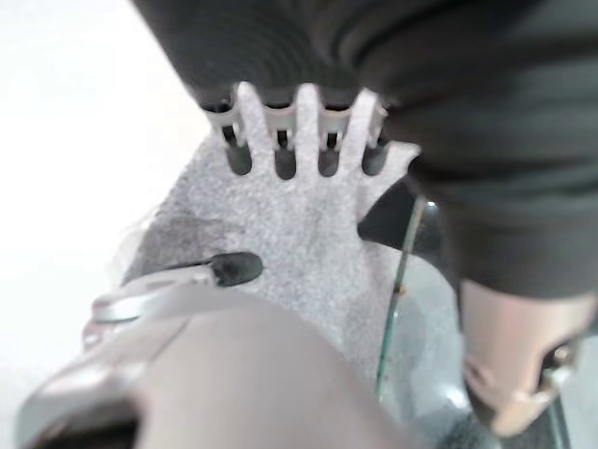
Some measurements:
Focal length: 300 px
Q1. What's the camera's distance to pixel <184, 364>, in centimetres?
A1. roughly 16.5 cm

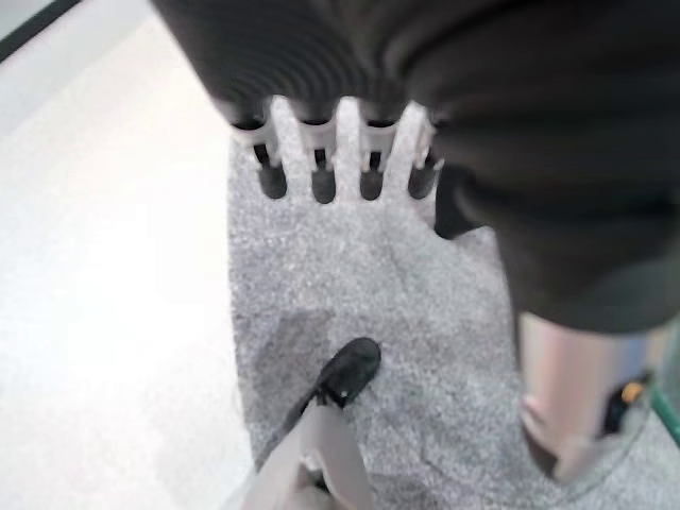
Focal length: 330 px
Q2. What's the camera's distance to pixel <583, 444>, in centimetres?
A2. roughly 7.0 cm

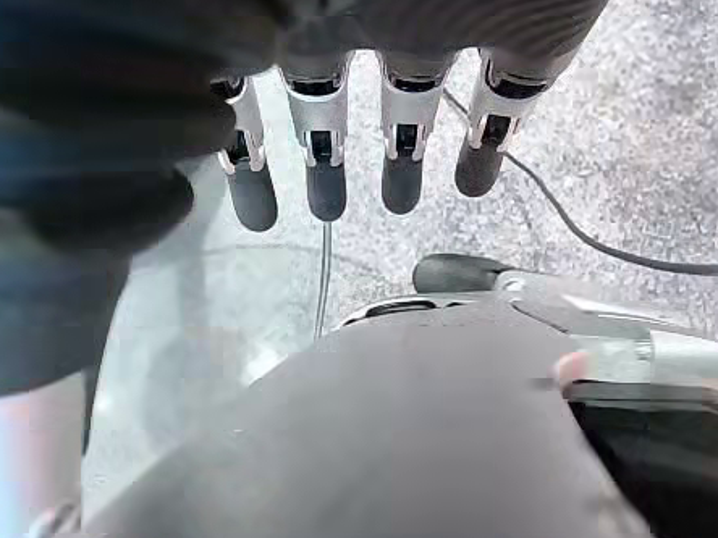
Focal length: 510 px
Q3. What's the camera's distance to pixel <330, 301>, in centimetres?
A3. roughly 68.8 cm

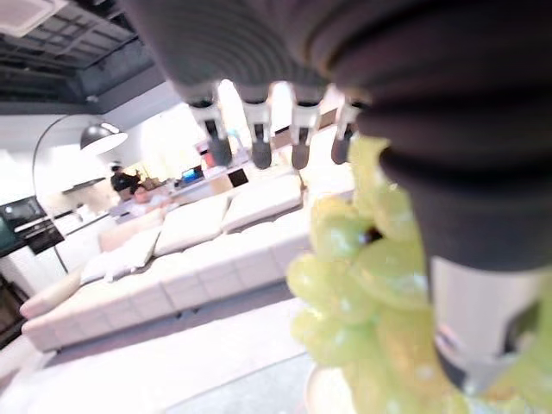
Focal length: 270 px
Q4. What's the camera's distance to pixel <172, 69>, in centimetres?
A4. roughly 6.9 cm

